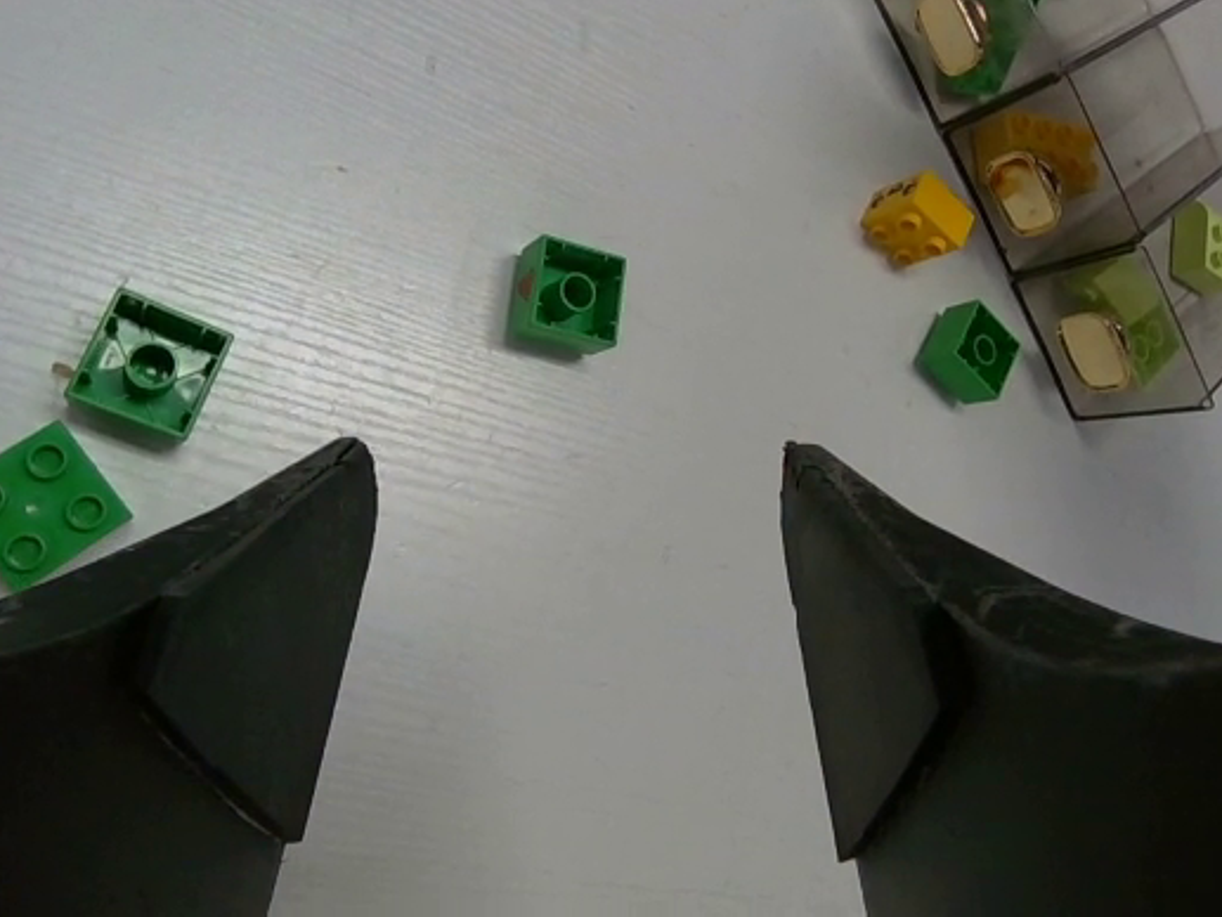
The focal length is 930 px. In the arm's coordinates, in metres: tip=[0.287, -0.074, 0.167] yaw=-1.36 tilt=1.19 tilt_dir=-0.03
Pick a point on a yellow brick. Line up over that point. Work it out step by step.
Yellow brick: pixel (918, 220)
Going straight down, the gripper lands at: (333, 518)
Error right in the picture ~ 0.222 m
Error up in the picture ~ 0.127 m
Picture right, in the arm's axes = (cos(yaw), sin(yaw)) = (cos(-1.36), sin(-1.36)) = (0.209, -0.978)
Picture up, in the arm's axes = (-sin(yaw), cos(yaw)) = (0.978, 0.209)
Move = error right * picture right + error up * picture up = 0.222 * (0.209, -0.978) + 0.127 * (0.978, 0.209) = (0.171, -0.191) m
Goal = tip + move = (0.287, -0.074) + (0.171, -0.191) = (0.458, -0.265) m
Distance to move = sqrt(0.171**2 + (-0.191)**2) = 0.256 m
Already lined up (within 0.02 m)? 0.256 >= 0.02, so no
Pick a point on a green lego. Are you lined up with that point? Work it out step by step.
Green lego: pixel (36, 504)
Going straight down, the gripper lands at: (333, 518)
Error right in the picture ~ -0.078 m
Error up in the picture ~ -0.001 m
Picture right, in the arm's axes = (cos(yaw), sin(yaw)) = (cos(-1.36), sin(-1.36)) = (0.209, -0.978)
Picture up, in the arm's axes = (-sin(yaw), cos(yaw)) = (0.978, 0.209)
Move = error right * picture right + error up * picture up = -0.078 * (0.209, -0.978) + (-0.001) * (0.978, 0.209) = (-0.017, 0.076) m
Goal = tip + move = (0.287, -0.074) + (-0.017, 0.076) = (0.270, 0.002) m
Distance to move = sqrt((-0.017)**2 + 0.076**2) = 0.078 m
Lined up (within 0.02 m)? 0.078 >= 0.02, so no
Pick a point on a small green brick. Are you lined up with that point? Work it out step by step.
Small green brick: pixel (970, 350)
Going straight down, the gripper lands at: (333, 518)
Error right in the picture ~ 0.258 m
Error up in the picture ~ 0.078 m
Picture right, in the arm's axes = (cos(yaw), sin(yaw)) = (cos(-1.36), sin(-1.36)) = (0.209, -0.978)
Picture up, in the arm's axes = (-sin(yaw), cos(yaw)) = (0.978, 0.209)
Move = error right * picture right + error up * picture up = 0.258 * (0.209, -0.978) + 0.078 * (0.978, 0.209) = (0.130, -0.236) m
Goal = tip + move = (0.287, -0.074) + (0.130, -0.236) = (0.417, -0.310) m
Distance to move = sqrt(0.130**2 + (-0.236)**2) = 0.269 m
Lined up (within 0.02 m)? 0.269 >= 0.02, so no
